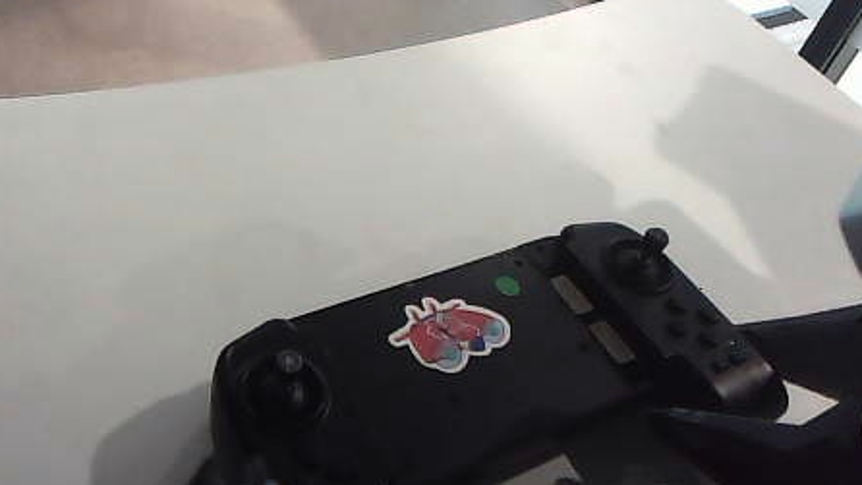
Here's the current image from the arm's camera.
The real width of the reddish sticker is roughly 3 centimeters.
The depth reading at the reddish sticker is 35 centimeters.
